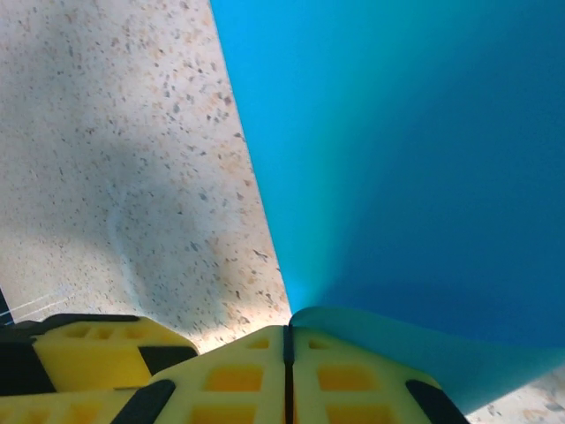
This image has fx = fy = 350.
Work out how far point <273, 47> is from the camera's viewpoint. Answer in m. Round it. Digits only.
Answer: 0.09
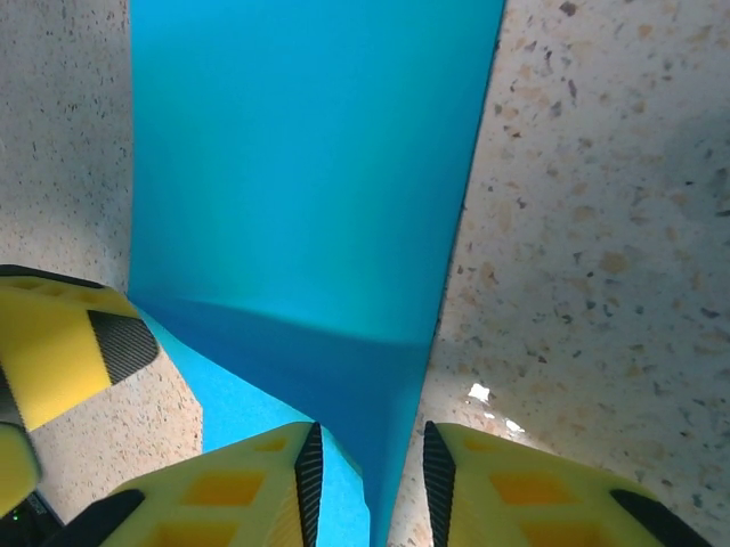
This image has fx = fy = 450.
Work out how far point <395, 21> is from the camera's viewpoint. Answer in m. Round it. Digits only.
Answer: 0.10
